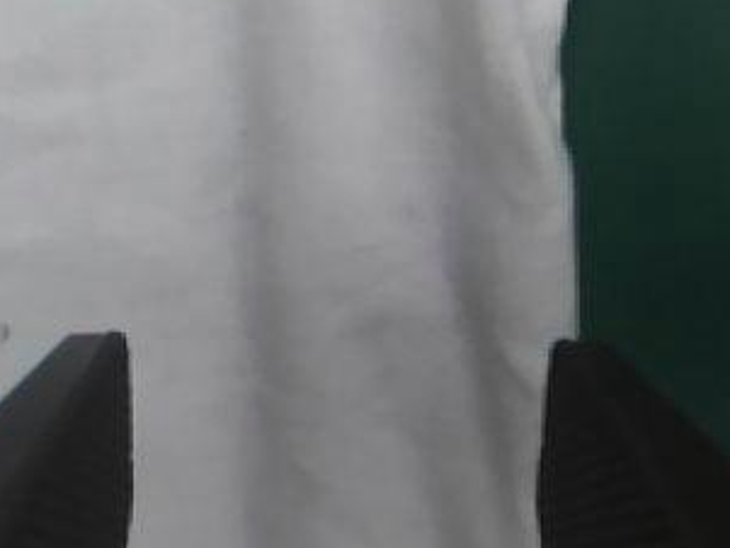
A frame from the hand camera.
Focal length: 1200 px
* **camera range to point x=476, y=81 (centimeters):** 15
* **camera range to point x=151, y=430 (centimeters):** 17
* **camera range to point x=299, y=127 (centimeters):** 15
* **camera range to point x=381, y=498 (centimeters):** 17
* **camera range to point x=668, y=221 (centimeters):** 15
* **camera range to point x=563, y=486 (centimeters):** 12
